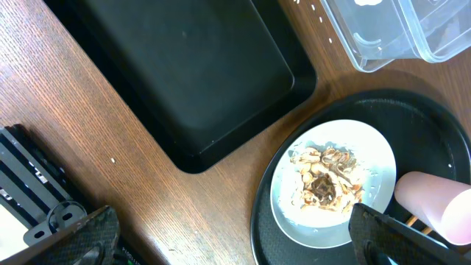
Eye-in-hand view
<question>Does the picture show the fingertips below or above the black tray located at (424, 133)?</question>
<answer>In the picture, the fingertips are below the black tray located at (424, 133).</answer>
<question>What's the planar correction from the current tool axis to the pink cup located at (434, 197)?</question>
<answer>The in-plane displacement from the gripper axis to the pink cup located at (434, 197) amounts to 25.4 cm right and 13.5 cm down.</answer>
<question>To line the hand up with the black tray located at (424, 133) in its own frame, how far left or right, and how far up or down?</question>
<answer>The gripper should go 28.4 cm right and 8.5 cm down.</answer>
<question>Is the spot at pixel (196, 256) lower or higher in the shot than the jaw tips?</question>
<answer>In the shot, the spot at pixel (196, 256) appears lower than the jaw tips.</answer>
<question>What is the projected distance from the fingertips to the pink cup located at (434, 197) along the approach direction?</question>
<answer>Around 16.6 cm to go.</answer>
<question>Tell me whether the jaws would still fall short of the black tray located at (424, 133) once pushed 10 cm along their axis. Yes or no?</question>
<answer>Yes</answer>
